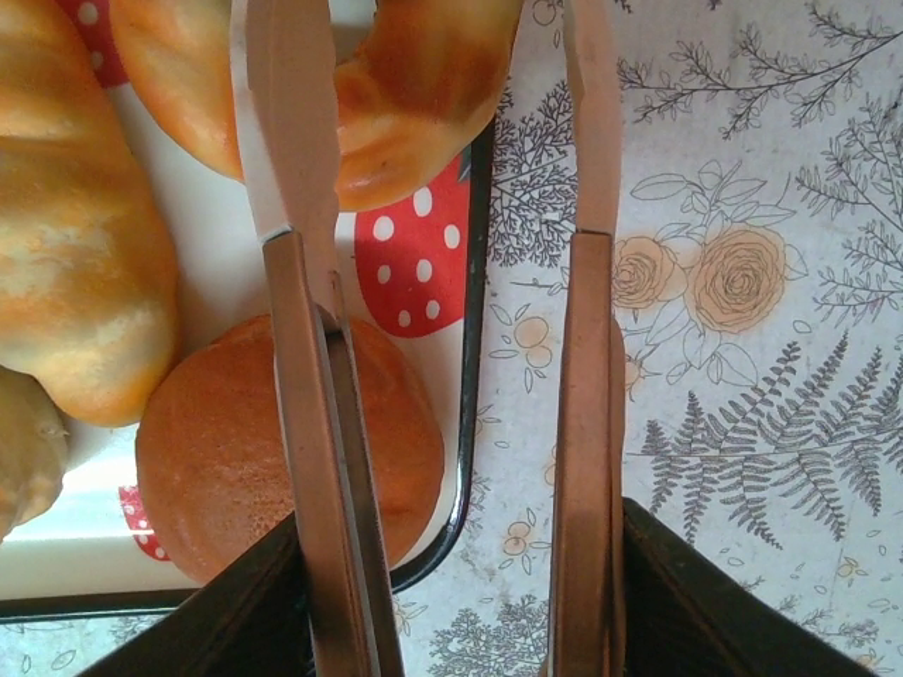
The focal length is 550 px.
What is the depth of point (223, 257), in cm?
17.3
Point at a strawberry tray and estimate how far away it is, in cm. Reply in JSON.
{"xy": [89, 557], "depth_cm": 19.7}
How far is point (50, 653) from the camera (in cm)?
21.2
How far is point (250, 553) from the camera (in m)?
0.07
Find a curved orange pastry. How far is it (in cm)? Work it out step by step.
Pixel: (89, 271)
Opposite edges: (88, 57), (88, 422)
Span in the image = 422 - 57 = 365 px
Real span ≈ 10.0 cm
Depth = focal length * real span / span in the image = 550 * 10.0 / 365 = 15.1 cm
